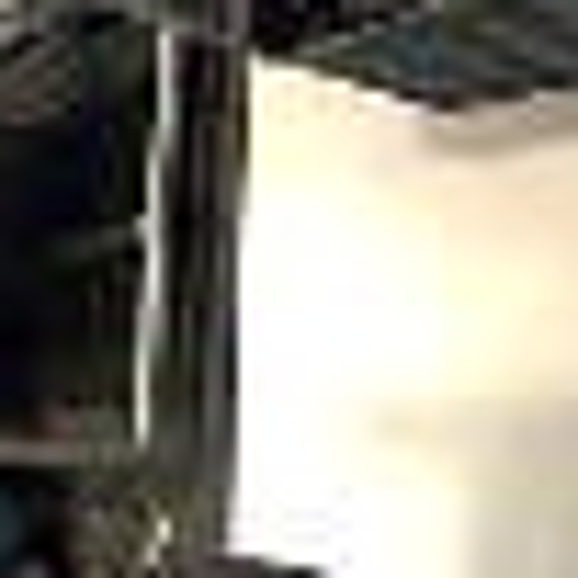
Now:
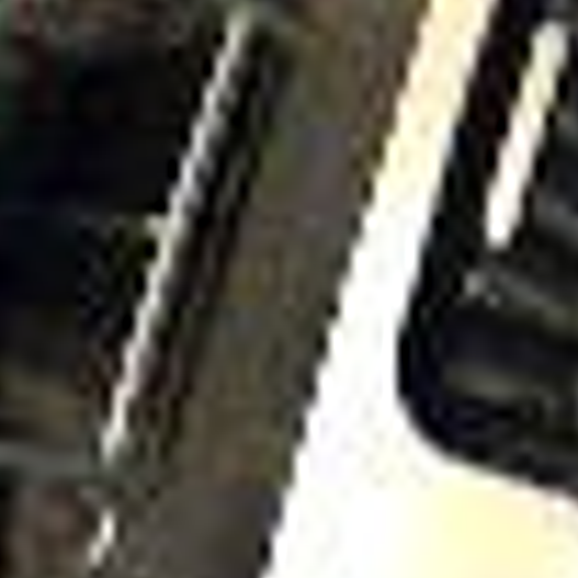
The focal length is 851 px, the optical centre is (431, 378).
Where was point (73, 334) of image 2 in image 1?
[92, 366]
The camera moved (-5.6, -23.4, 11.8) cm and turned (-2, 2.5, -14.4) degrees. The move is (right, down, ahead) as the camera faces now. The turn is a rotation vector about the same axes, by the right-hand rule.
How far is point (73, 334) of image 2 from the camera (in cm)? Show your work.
Same point in image 1: (92, 366)
Lens distortion: too large to triangulate
Depth by eye ≈ 189.7 cm
